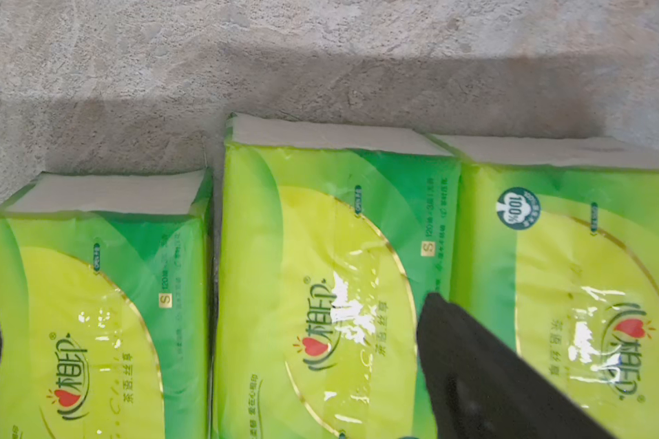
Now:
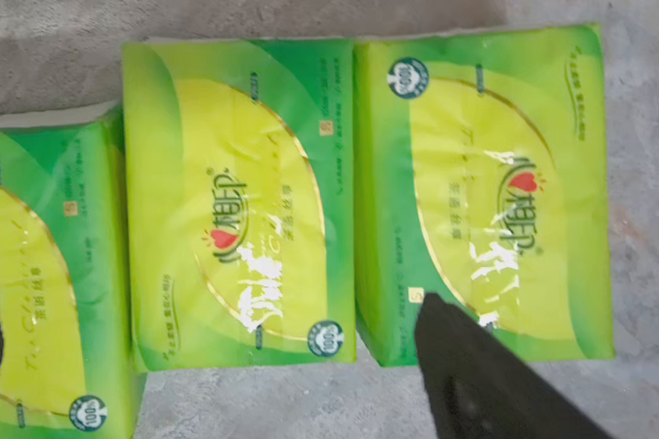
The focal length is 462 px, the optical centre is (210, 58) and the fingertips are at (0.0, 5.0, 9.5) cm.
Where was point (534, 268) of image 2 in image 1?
[634, 414]
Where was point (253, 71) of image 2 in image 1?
[357, 184]
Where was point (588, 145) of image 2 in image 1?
out of view
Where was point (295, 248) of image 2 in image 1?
[385, 363]
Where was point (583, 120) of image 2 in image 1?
out of view
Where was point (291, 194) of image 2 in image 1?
[386, 310]
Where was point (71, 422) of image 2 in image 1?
out of view
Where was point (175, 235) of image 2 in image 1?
[267, 338]
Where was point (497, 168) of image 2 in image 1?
[604, 310]
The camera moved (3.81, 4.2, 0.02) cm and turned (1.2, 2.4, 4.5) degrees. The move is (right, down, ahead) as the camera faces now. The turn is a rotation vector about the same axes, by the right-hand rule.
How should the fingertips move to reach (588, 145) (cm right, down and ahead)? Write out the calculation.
Same point in image 1: out of view, so can't triangulate
Depth ~ 18.1 cm
Right of the camera ~ 14.9 cm
Down from the camera ~ 3.2 cm
Offset = (right, down, depth) - fingertips = (14.9, 3.2, 18.1) - (0.0, 5.0, 9.5) = (14.9, -1.8, 8.6) cm
Between the fingers? no
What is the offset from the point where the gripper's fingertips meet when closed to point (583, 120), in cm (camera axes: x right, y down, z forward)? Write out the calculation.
Same point in image 1: out of view, so can't triangulate
Depth ~ 18.1 cm
Right of the camera ~ 14.7 cm
Down from the camera ~ 2.3 cm
Offset = (right, down, depth) - fingertips = (14.7, 2.3, 18.1) - (0.0, 5.0, 9.5) = (14.7, -2.7, 8.6) cm
Between the fingers? no
